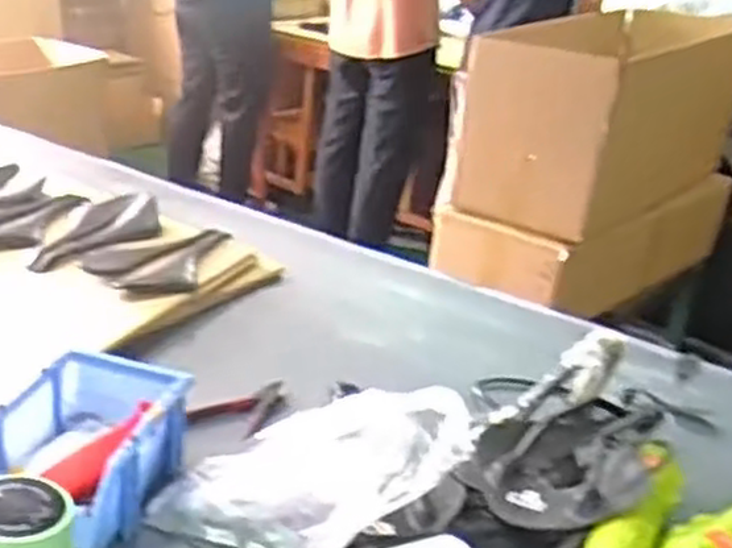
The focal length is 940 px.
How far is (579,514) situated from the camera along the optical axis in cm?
71.1

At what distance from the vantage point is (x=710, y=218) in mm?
2521

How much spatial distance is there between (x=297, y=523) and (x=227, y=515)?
5.2 cm

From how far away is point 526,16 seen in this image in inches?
112.45

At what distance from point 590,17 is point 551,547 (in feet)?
7.731

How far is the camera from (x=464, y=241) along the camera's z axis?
2.121 m

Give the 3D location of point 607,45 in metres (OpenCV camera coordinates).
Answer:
(0.646, -0.640, 2.849)

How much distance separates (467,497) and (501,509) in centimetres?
2.8

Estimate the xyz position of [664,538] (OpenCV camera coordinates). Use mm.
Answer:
(206, 191, 719)

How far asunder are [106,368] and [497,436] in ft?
1.064

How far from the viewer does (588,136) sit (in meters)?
1.877

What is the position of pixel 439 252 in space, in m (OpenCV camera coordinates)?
(0.148, -0.046, 2.174)

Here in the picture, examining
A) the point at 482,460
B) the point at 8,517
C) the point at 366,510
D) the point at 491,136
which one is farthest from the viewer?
the point at 491,136

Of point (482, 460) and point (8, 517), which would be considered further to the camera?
point (482, 460)

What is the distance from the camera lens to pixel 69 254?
1.035 metres

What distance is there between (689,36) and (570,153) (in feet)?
2.992

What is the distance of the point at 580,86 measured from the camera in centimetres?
183.0

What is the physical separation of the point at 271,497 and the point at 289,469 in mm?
24

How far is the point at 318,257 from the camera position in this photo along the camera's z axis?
1.217 m

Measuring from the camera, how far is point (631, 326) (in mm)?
2629

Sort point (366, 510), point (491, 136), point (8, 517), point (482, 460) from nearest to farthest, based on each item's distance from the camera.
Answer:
point (8, 517) < point (366, 510) < point (482, 460) < point (491, 136)

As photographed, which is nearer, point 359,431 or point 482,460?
point 359,431
